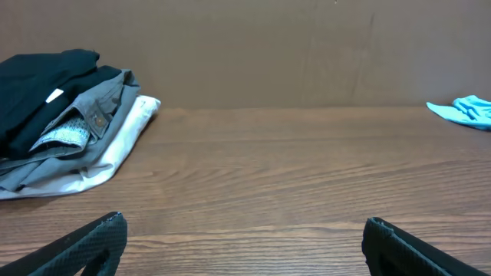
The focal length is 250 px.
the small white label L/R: Left.
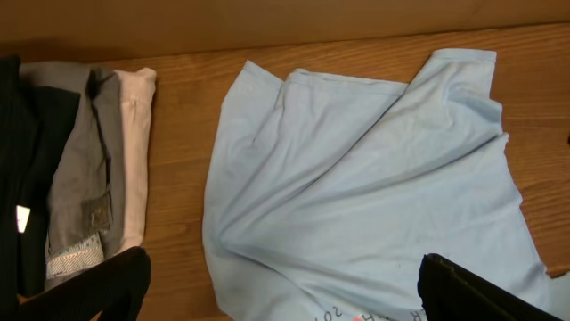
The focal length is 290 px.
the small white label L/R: Left.
